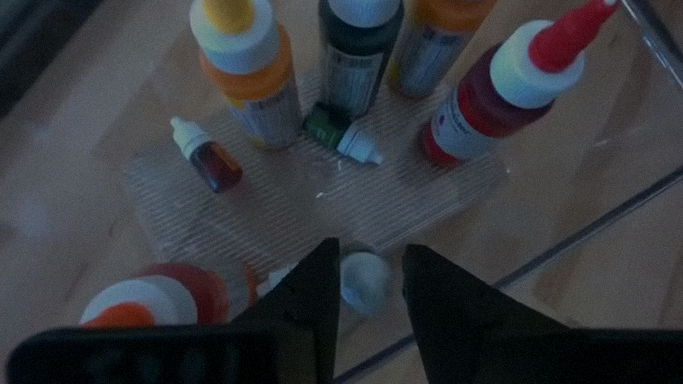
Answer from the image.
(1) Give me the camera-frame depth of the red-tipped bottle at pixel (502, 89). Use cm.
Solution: 12.6 cm
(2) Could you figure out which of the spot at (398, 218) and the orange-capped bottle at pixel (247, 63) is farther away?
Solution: The spot at (398, 218)
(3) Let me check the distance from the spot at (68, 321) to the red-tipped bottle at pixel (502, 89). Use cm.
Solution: 23.9 cm
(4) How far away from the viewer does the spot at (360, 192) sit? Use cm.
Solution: 20.6 cm
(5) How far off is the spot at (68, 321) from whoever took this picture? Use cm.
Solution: 18.5 cm
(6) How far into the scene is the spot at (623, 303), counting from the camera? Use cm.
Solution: 20.3 cm
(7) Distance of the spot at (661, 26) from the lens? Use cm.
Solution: 23.9 cm
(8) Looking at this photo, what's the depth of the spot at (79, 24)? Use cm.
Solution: 21.2 cm
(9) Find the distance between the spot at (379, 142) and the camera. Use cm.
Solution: 21.2 cm
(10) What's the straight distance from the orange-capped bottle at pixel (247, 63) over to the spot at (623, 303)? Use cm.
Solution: 24.5 cm
